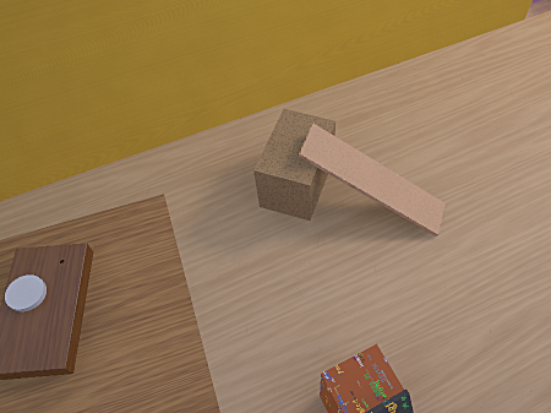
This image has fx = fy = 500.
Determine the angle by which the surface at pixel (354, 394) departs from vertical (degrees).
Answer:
Around 90°.
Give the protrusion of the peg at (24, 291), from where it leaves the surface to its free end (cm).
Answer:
Around 0.7 cm.
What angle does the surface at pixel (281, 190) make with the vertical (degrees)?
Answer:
Around 0°.
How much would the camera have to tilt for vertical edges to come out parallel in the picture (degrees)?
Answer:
Around 56°.
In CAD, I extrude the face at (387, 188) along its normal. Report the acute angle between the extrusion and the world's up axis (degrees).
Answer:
Around 26°.
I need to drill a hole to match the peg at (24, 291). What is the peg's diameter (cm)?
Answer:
Around 3.9 cm.
